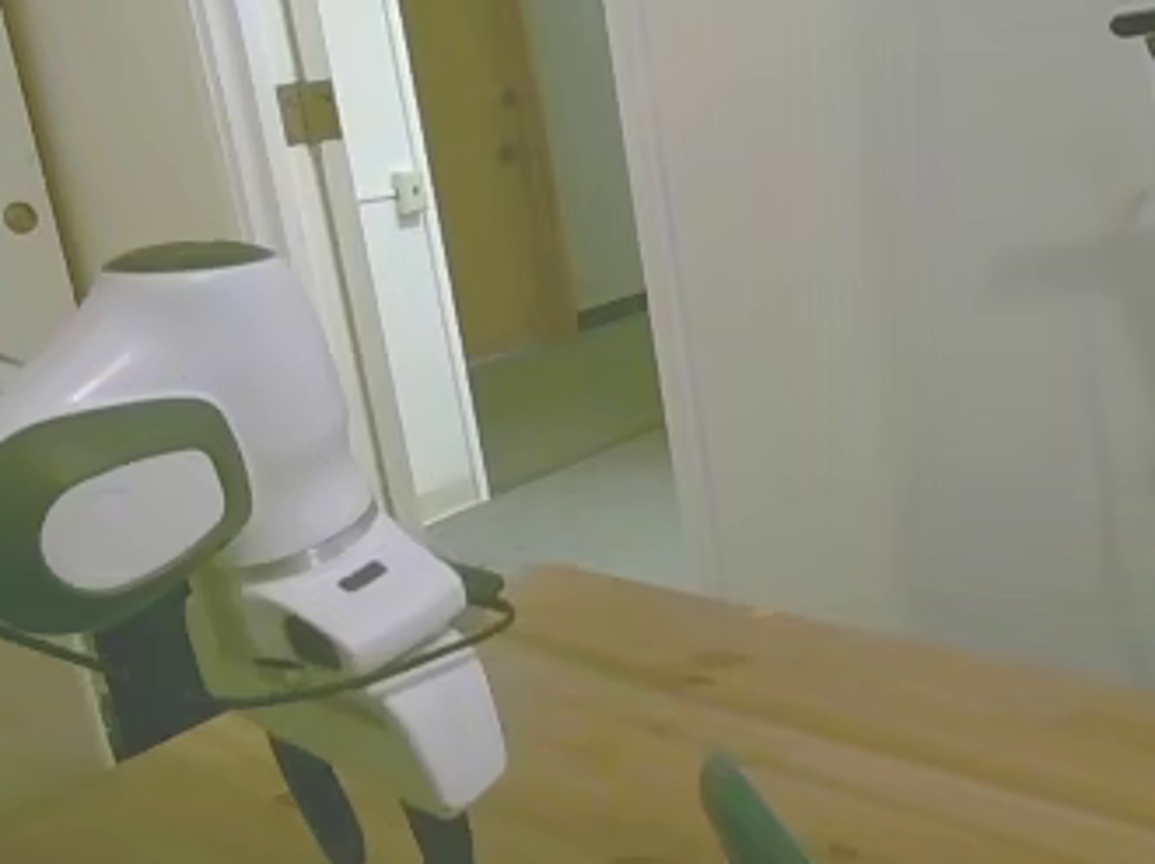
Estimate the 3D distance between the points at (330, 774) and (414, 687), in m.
0.169
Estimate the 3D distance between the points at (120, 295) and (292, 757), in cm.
27.8
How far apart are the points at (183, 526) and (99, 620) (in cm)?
4.8
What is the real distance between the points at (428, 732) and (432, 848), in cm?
9.5
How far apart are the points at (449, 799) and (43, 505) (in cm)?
21.1
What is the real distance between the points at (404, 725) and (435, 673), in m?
0.025
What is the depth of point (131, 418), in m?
0.520
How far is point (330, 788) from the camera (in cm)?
71.7
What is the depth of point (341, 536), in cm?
60.3
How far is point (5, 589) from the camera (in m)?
0.501
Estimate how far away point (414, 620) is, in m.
0.585
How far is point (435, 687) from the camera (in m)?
0.590
